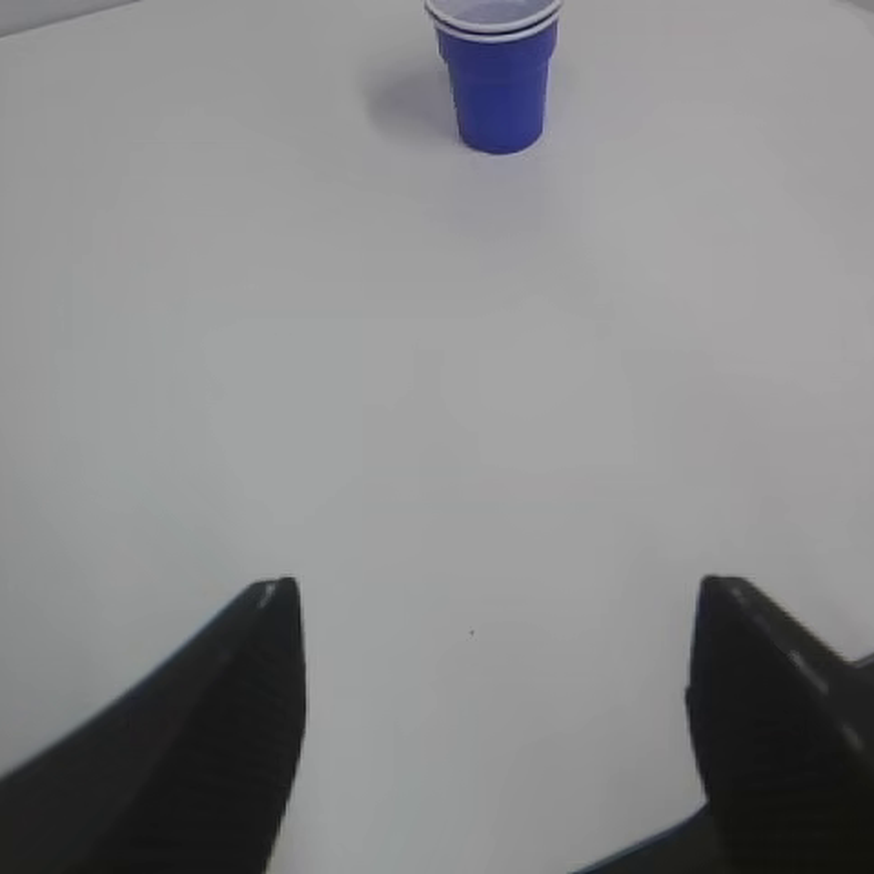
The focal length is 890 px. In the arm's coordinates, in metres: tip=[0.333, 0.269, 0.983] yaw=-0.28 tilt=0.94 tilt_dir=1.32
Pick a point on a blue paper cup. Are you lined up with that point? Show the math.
Blue paper cup: at (496, 73)
Going straight down, the gripper lands at: (514, 856)
Error right in the picture ≈ -0.003 m
Error up in the picture ≈ 0.357 m
Picture right, in the arm's axes = (cos(yaw), sin(yaw)) = (cos(-0.28), sin(-0.28)) = (0.961, -0.276)
Picture up, in the arm's axes = (-sin(yaw), cos(yaw)) = (0.276, 0.961)
Move = error right * picture right + error up * picture up = -0.003 * (0.961, -0.276) + 0.357 * (0.276, 0.961) = (0.096, 0.344) m
Target = tip + move = (0.333, 0.269) + (0.096, 0.344) = (0.429, 0.613) m
Length of the move = sqrt(0.096^2 + 0.344^2) = 0.357 m
Lined up (within 0.02 m)? 0.357 >= 0.02, so no
